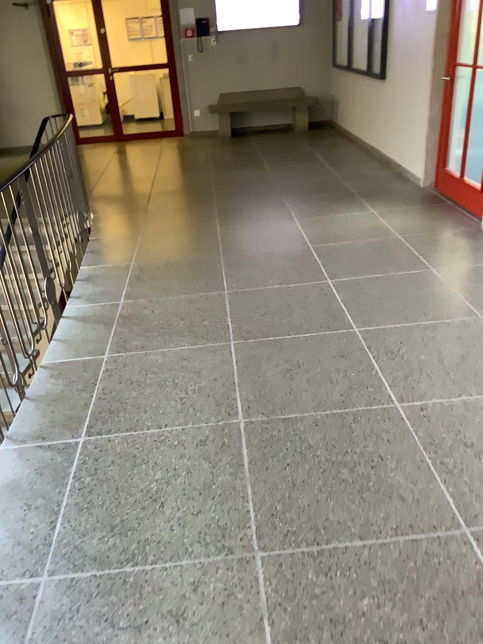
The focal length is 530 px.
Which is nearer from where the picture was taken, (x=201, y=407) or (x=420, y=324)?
(x=201, y=407)

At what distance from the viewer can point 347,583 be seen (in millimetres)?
1608

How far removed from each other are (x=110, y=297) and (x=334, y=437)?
199 cm

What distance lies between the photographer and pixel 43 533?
1.86m

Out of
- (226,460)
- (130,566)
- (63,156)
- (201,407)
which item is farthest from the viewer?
(63,156)

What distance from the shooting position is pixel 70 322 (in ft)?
10.9

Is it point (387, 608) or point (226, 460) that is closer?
point (387, 608)

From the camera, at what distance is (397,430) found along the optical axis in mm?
2197

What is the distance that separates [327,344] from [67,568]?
1.64 m

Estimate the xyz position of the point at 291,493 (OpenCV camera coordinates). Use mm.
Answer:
(187, 649, 1946)

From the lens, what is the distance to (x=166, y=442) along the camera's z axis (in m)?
2.24

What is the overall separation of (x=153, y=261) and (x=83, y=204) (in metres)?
0.71

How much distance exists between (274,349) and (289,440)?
2.33ft

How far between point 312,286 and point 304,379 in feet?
3.46

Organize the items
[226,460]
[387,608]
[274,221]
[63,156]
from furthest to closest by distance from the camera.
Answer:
[274,221], [63,156], [226,460], [387,608]

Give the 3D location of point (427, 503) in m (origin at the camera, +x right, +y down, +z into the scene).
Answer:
(0.65, 0.65, 1.85)

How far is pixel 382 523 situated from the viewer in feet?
5.88

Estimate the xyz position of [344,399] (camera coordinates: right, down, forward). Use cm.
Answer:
(47, 38, 241)

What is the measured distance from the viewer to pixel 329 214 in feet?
15.6

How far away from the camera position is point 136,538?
1818 millimetres

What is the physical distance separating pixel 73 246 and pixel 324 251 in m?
1.82

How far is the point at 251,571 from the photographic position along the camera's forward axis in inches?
65.8

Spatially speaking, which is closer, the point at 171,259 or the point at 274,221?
the point at 171,259
